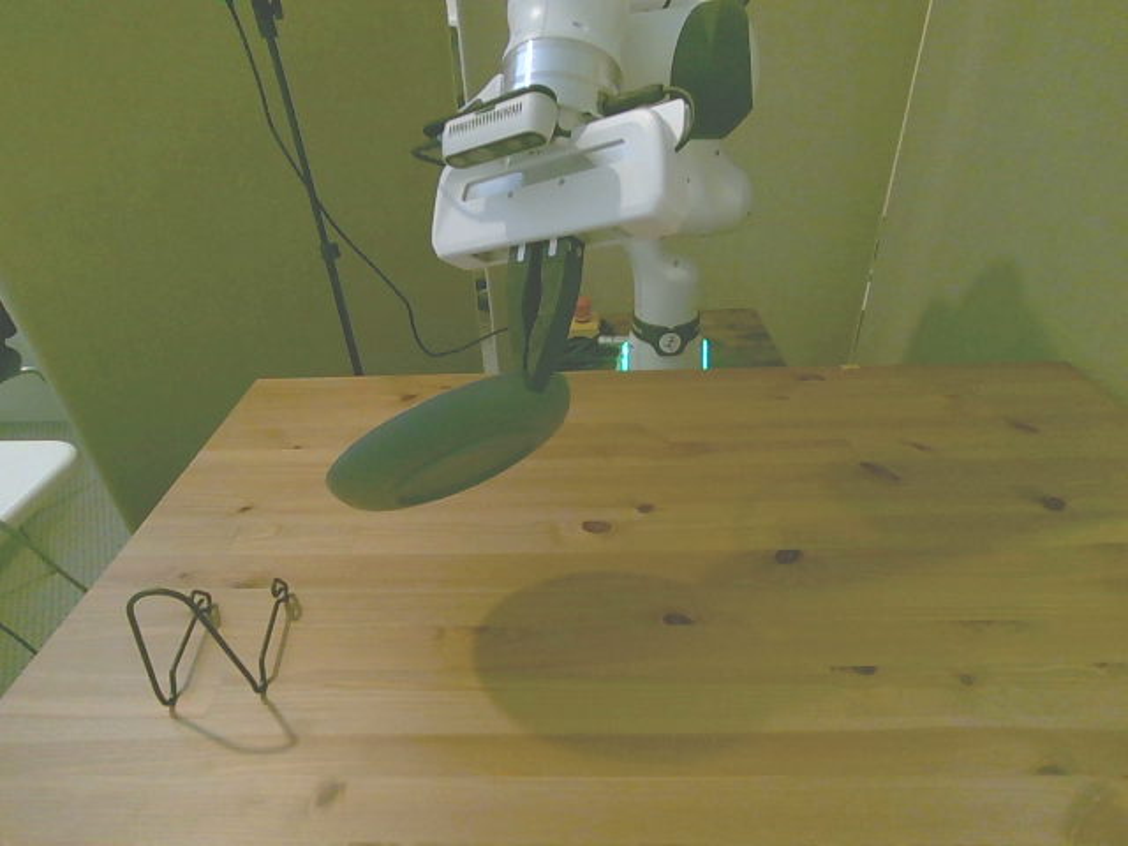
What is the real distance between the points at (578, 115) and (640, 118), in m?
0.051
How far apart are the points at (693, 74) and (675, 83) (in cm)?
1.4
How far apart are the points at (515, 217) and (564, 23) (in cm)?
12.6
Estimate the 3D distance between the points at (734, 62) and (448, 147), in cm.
21.9
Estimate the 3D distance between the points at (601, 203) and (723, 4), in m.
0.210
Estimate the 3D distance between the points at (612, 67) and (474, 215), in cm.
13.5
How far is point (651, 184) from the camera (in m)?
0.402
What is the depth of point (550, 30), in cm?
43.9
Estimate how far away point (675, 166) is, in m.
0.411
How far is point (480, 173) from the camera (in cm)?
49.3
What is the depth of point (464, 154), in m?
0.489
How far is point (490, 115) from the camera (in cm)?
46.1
